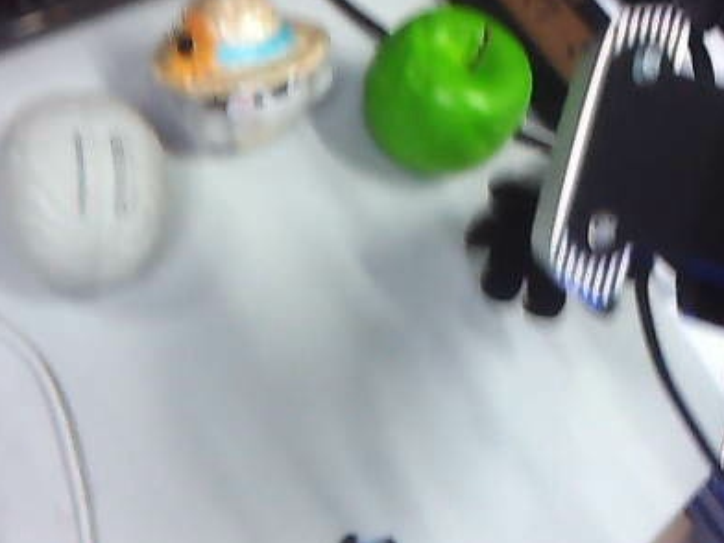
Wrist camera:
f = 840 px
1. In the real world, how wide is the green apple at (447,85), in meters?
0.082m
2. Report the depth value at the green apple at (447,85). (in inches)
14.8in
